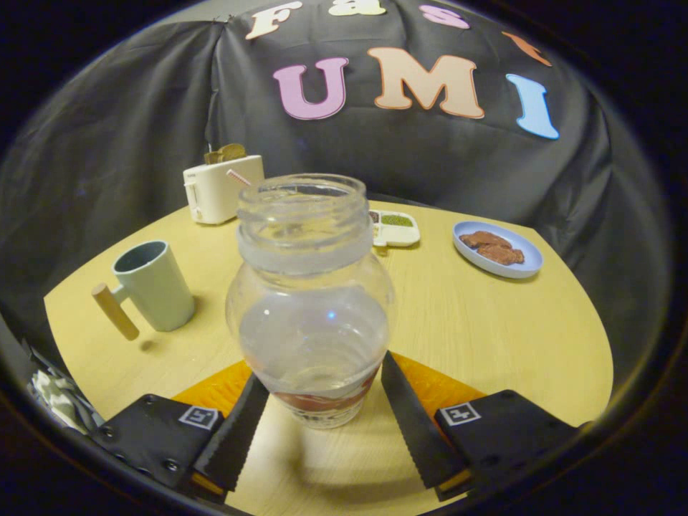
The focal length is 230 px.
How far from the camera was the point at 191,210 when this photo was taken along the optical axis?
523 millimetres

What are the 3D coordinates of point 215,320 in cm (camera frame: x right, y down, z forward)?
(-16.1, 9.0, 25.4)

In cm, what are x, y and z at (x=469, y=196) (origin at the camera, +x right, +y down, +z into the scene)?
(39.4, -22.6, 64.3)

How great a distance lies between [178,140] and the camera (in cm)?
69.7

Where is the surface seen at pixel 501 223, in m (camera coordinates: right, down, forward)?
(0.453, -0.119, 0.561)

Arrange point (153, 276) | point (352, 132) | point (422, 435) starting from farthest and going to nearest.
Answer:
point (352, 132) → point (153, 276) → point (422, 435)

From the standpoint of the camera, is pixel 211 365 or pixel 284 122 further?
pixel 284 122

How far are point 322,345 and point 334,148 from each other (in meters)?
0.784

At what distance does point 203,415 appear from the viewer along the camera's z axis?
0.057 m

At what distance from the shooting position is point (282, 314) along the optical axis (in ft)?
0.231

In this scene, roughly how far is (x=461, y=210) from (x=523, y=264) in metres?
0.377

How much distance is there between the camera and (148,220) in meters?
0.733

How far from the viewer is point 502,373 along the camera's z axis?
0.188 m

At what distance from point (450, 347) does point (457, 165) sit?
2.036 ft

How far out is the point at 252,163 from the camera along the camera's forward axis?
0.543m

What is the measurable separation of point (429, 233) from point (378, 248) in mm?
127

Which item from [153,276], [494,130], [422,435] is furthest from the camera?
[494,130]

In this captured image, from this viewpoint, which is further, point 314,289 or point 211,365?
point 211,365

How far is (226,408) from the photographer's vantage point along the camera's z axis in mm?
72

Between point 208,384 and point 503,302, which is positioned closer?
point 208,384

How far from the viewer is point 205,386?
0.282 feet

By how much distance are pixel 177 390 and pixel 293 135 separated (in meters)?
0.875

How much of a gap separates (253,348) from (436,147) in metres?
0.743
